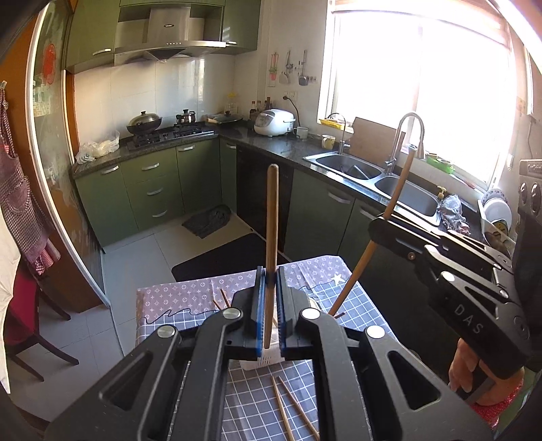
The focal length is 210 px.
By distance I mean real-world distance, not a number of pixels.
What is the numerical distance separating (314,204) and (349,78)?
106.9 centimetres

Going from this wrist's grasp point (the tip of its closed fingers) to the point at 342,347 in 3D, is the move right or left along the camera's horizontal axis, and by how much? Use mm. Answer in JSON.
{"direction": "right", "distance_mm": 26}

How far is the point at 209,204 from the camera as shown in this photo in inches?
79.01

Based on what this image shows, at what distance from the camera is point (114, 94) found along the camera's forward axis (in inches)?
48.19

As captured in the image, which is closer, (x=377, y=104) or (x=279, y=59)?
(x=377, y=104)

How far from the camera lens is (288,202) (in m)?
1.290

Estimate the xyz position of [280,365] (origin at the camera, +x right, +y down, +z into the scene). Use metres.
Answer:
(0.024, 0.297, 0.360)

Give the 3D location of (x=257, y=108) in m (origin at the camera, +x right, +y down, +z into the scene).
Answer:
(-0.110, -1.105, 1.804)

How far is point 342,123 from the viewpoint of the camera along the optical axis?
137.9 centimetres

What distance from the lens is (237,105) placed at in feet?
6.615

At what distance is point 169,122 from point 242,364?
213.4 cm

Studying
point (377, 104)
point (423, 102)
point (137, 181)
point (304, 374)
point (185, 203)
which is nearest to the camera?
point (304, 374)

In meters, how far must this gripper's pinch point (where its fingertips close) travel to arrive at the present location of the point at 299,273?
0.466

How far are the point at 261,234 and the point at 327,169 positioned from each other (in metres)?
0.851

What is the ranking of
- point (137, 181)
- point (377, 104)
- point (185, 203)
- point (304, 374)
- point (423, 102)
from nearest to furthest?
point (304, 374) < point (423, 102) < point (377, 104) < point (137, 181) < point (185, 203)

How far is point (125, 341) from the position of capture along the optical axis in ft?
2.944

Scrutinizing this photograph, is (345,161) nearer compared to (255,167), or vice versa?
(345,161)

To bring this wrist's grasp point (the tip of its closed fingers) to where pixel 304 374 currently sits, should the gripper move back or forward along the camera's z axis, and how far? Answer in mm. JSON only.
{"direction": "forward", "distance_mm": 212}

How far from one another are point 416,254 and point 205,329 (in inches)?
4.72

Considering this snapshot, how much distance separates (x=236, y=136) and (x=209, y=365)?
1.664 meters

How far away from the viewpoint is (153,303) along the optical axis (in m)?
0.451

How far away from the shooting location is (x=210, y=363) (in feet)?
0.171

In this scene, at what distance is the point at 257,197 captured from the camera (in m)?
1.555

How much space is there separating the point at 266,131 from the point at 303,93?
19.09 inches

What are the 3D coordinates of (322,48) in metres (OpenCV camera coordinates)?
(0.421, -1.366, 1.168)

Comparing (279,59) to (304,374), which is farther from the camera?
(279,59)

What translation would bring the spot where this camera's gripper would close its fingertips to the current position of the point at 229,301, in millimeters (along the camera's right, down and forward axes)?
(-99, 160, 355)
